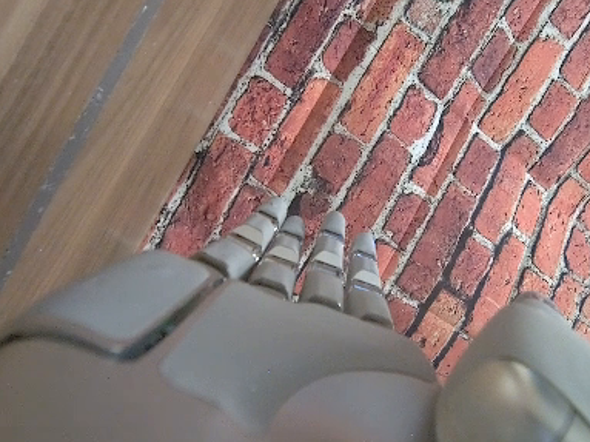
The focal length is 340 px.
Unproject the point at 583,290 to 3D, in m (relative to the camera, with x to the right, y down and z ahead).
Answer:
(0.527, 0.117, 0.548)

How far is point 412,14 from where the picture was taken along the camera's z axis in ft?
1.655

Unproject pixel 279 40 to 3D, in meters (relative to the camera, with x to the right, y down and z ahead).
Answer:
(-0.018, -0.239, 0.504)

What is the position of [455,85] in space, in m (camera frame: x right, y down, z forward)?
(0.263, -0.205, 0.523)

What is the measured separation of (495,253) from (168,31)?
1.762ft

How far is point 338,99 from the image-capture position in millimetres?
518

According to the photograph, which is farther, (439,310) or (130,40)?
(439,310)

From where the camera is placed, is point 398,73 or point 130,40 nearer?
point 130,40

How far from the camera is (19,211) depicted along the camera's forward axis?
0.239 m

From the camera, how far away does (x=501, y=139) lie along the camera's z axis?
54.0cm

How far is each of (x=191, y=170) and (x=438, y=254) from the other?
0.396 m

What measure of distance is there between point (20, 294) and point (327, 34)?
450mm

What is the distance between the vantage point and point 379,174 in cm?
52.3

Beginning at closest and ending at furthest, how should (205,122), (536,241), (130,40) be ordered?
(130,40) < (205,122) < (536,241)

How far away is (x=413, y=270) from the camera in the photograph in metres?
0.532

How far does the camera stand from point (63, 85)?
0.704 ft

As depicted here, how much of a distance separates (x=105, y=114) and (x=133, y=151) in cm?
7.2

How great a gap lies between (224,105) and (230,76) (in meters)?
0.047

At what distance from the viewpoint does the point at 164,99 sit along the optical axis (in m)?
0.335

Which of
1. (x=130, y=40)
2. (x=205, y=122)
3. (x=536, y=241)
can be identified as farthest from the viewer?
(x=536, y=241)

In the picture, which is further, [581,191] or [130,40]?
[581,191]

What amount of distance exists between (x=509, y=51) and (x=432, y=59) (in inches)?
5.39

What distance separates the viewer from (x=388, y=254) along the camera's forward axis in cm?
53.2
